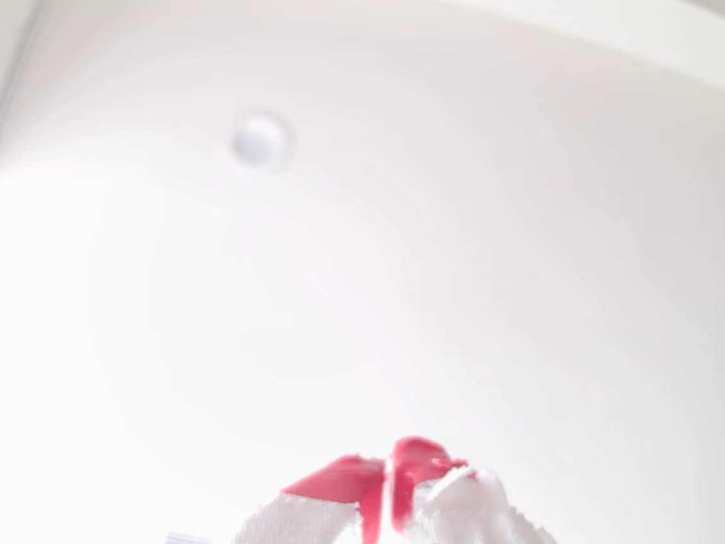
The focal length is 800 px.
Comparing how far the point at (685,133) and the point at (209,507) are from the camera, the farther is the point at (685,133).
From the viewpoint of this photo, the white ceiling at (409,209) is 494 mm away.
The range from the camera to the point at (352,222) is 489 mm.
